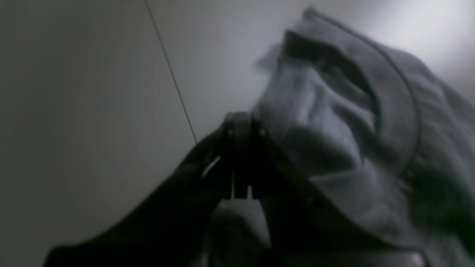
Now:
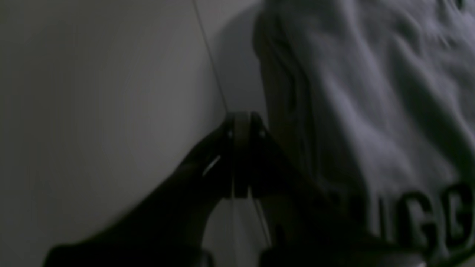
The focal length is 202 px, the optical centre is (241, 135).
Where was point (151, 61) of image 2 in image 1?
[127, 147]
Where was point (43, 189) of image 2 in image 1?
out of view
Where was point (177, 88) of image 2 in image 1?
[158, 178]
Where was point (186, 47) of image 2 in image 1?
[167, 129]
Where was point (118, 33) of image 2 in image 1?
[88, 117]
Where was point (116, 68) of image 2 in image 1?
[85, 158]
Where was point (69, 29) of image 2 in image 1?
[30, 115]
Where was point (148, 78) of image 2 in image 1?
[124, 168]
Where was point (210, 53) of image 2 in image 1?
[195, 134]
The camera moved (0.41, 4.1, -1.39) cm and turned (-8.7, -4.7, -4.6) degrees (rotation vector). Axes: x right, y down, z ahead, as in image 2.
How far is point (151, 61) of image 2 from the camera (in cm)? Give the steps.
Same point in image 1: (127, 147)
Lens distortion: small
Without the rotation = (127, 147) rotated by (8.7, 4.7, 4.6) degrees = (148, 108)
Shift in y = 108 - 61 = 47 px
Pixels from centre = 108 - 135 = -27 px
Depth = (focal length × move down - pixels from centre × move ahead) / shift = (202 × 4.1 - (-27) × (-1.39)) / 47 = (828.2 - 37.53) / 47 = 790.67 / 47 = 16.8 cm
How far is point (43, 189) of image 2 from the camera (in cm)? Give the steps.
Same point in image 1: out of view, so can't triangulate
Depth by eye ≈ 15.2 cm
